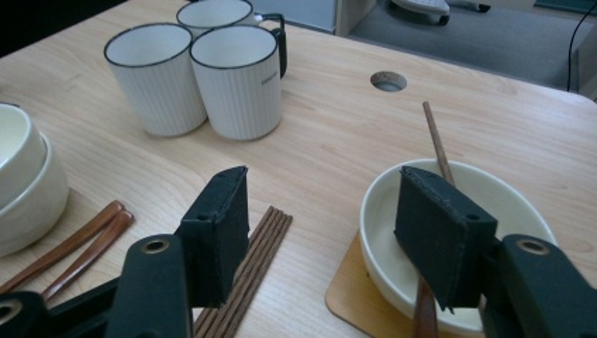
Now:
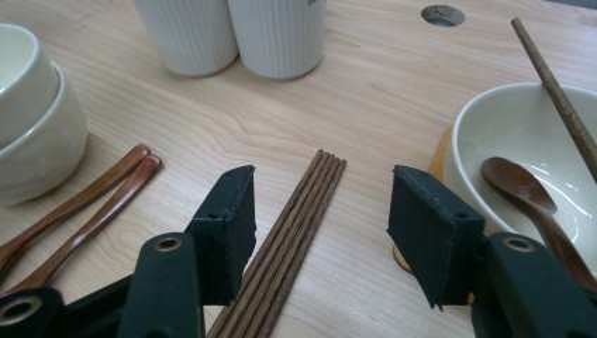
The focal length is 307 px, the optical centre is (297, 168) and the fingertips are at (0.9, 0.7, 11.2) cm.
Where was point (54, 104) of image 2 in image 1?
[41, 172]
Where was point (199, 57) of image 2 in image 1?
[171, 121]
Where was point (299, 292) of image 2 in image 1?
[242, 335]
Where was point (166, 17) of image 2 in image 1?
[142, 92]
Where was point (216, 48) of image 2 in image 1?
[186, 113]
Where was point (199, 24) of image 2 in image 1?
[171, 96]
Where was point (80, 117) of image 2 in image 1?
[63, 180]
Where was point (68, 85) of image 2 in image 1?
[54, 152]
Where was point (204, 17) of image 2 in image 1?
[175, 91]
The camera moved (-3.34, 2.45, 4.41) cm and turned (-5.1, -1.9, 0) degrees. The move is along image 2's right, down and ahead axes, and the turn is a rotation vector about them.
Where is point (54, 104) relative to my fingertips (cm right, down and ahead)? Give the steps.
Match in image 1: (41, 172)
Lens distortion: small
Without the rotation = (41, 172) rotated by (5.1, 1.9, 0) degrees = (57, 145)
Parallax in y = 145 - 104 = 41 px
Pixels from centre = 145 - 168 = -23 px
Depth = (focal length * move down - pixels from centre * move ahead) / parallax = (307 * 2.45 - (-23) * 4.41) / 41 = (752.15 - (-101.43)) / 41 = 853.58 / 41 = 20.8 cm
Right of the camera ~ -16.7 cm
Down from the camera ~ -4.4 cm
Offset = (right, down, depth) - fingertips = (-16.7, -4.4, 20.8) - (0.9, 0.7, 11.2) = (-17.6, -5.1, 9.6) cm
Between the fingers? no
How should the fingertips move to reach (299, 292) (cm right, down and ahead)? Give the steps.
Match in image 1: (242, 335)
Lens distortion: small
Without the rotation = (242, 335) rotated by (5.1, 1.9, 0) degrees = (255, 300)
Parallax in x = 255 - 299 = -44 px
Pixels from centre = 255 - 297 = -42 px
Depth = (focal length * move right - pixels from centre * move ahead) / parallax = (307 * (-3.34) - (-42) * 4.41) / (-44) = (-1025.38 - (-185.22)) / (-44) = -840.16 / (-44) = 19.1 cm
Right of the camera = (x - centre x) * depth / focal length = (299 - 297) * 19.1 / 307 = 0.1 cm
Down from the camera = (y - centre y) * depth / focal length = (292 - 168) * 19.1 / 307 = 7.7 cm
Offset = (right, down, depth) - fingertips = (0.1, 7.7, 19.1) - (0.9, 0.7, 11.2) = (-0.8, 7.0, 7.9) cm
Between the fingers? no
